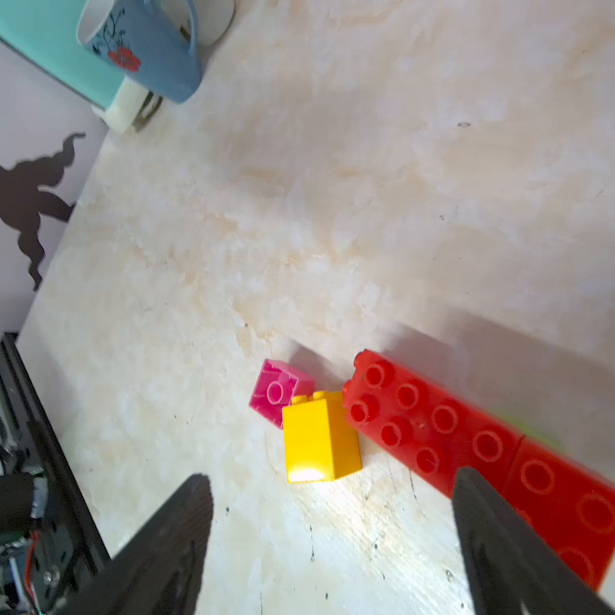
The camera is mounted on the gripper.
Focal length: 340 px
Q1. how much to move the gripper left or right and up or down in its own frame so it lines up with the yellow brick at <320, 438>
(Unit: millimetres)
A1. left by 7mm, down by 62mm

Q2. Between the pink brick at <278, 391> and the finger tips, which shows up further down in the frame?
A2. the finger tips

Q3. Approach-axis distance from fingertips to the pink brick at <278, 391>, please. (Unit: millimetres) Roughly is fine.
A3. 117mm

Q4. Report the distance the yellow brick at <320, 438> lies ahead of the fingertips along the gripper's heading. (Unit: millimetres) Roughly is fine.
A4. 74mm

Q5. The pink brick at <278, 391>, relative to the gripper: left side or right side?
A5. left

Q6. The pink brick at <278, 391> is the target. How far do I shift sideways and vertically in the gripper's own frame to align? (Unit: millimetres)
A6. left by 37mm, down by 68mm

